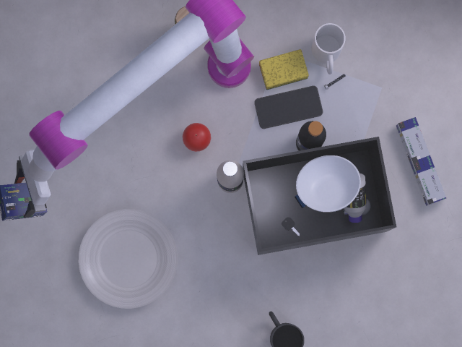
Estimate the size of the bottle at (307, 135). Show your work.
Real size ≈ 6.7 cm
Edge pixels: (296, 137), (326, 132)
Size in pixels = √((326 − 296)² + (137 − 132)²) = 30 px
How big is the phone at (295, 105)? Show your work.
Real size ≈ 14.9 cm
Edge pixels: (257, 114), (320, 100)
Size in pixels = √((320 − 257)² + (114 − 100)²) = 65 px
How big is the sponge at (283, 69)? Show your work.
Real size ≈ 10.3 cm
Edge pixels: (262, 75), (305, 63)
Size in pixels = √((305 − 262)² + (75 − 63)²) = 45 px
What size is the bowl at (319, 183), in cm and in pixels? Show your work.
Real size ≈ 13.9 cm
Edge pixels: (296, 183), (360, 183)
Size in pixels = 360 − 296 = 64 px
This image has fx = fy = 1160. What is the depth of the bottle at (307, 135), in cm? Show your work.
Depth = focal length × real size / size in pixels = 1160 × 6.7 / 30 = 259.1 cm
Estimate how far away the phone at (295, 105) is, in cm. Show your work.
Depth = focal length × real size / size in pixels = 1160 × 14.9 / 65 = 265.9 cm
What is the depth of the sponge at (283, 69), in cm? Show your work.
Depth = focal length × real size / size in pixels = 1160 × 10.3 / 45 = 265.5 cm
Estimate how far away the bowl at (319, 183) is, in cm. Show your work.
Depth = focal length × real size / size in pixels = 1160 × 13.9 / 64 = 251.9 cm
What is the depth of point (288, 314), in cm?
264.2
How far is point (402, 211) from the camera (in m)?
2.67
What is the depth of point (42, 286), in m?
2.65
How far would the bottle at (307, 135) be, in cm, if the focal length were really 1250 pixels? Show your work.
Depth = focal length × real size / size in pixels = 1250 × 6.7 / 30 = 279.2 cm
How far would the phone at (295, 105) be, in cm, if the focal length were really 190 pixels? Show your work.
Depth = focal length × real size / size in pixels = 190 × 14.9 / 65 = 43.6 cm
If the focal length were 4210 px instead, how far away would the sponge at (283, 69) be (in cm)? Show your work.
Depth = focal length × real size / size in pixels = 4210 × 10.3 / 45 = 963.6 cm
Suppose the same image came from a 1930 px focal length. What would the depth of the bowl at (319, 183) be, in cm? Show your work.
Depth = focal length × real size / size in pixels = 1930 × 13.9 / 64 = 419.2 cm
